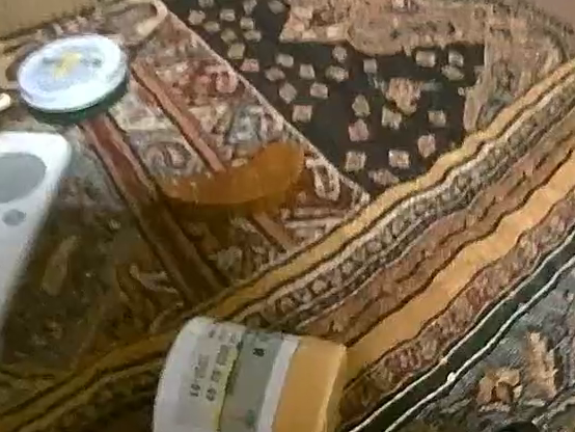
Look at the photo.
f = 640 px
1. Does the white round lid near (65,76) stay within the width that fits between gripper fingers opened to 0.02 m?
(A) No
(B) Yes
(A)
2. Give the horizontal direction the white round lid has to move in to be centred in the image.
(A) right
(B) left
(A)
